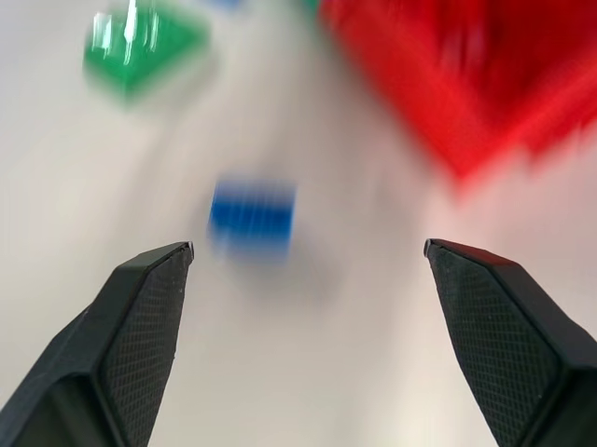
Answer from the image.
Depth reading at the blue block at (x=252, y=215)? About 0.151 m.
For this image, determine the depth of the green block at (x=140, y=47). About 0.189 m.
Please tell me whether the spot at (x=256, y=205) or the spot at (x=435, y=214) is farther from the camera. The spot at (x=435, y=214).
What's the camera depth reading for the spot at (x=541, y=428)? About 0.060 m.
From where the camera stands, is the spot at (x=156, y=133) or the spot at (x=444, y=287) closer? The spot at (x=444, y=287).
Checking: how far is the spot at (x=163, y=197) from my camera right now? About 0.178 m.
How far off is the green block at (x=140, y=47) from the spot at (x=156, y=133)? About 0.044 m.
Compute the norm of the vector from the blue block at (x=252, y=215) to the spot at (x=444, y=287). About 0.082 m.
